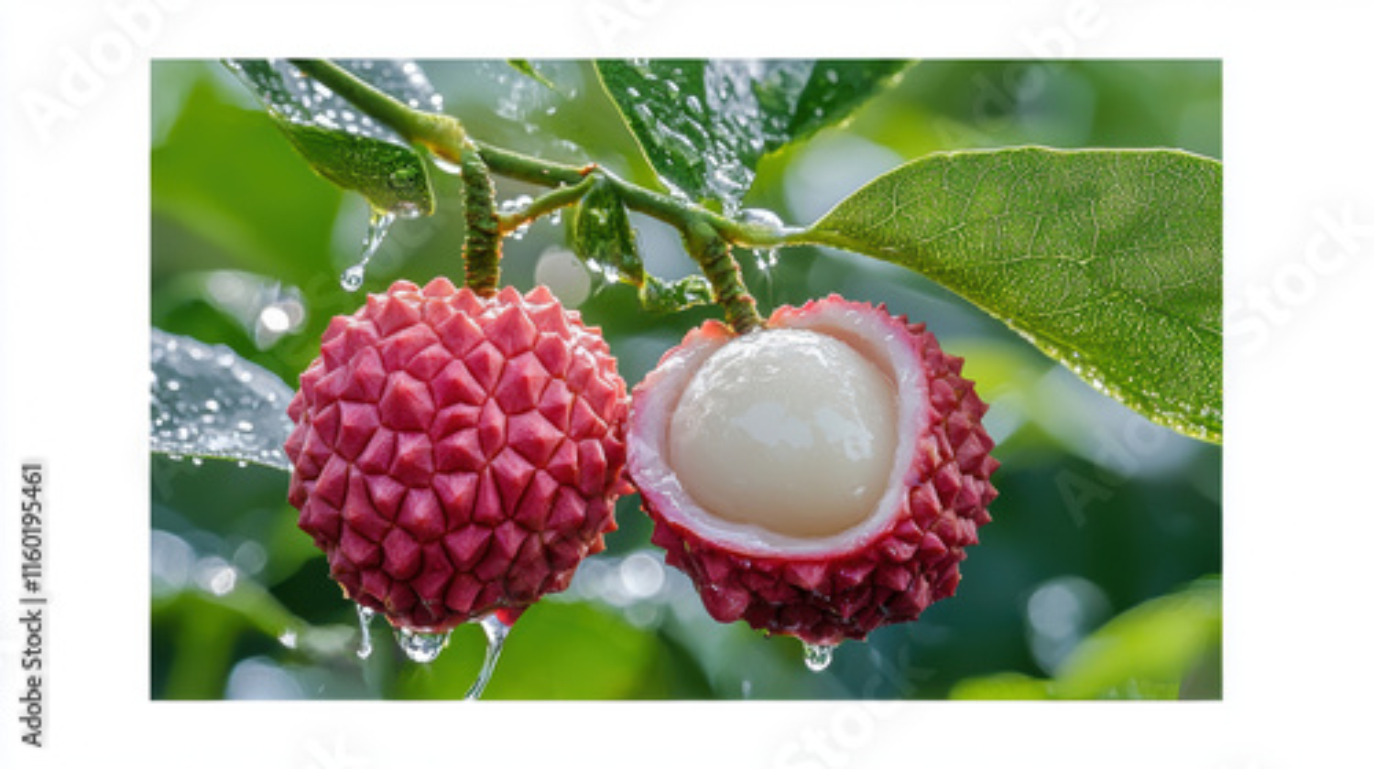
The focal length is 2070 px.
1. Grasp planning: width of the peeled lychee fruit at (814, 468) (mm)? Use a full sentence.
A gripper closing on the peeled lychee fruit at (814, 468) needs an opening of about 34 mm.
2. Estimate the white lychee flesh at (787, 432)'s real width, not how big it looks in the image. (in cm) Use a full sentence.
Edge to edge, the white lychee flesh at (787, 432) spans 2.1 cm.
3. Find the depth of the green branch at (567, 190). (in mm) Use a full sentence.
From where the picture was taken, the green branch at (567, 190) is about 207 mm away.
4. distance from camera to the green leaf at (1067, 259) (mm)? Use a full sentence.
The z-distance from the camera to the green leaf at (1067, 259) is 208 mm.
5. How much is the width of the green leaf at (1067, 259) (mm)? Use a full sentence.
The green leaf at (1067, 259) is approximately 21 mm in width.
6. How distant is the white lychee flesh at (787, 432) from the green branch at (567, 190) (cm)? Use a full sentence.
The direct distance between the green branch at (567, 190) and the white lychee flesh at (787, 432) works out to 3.4 cm.
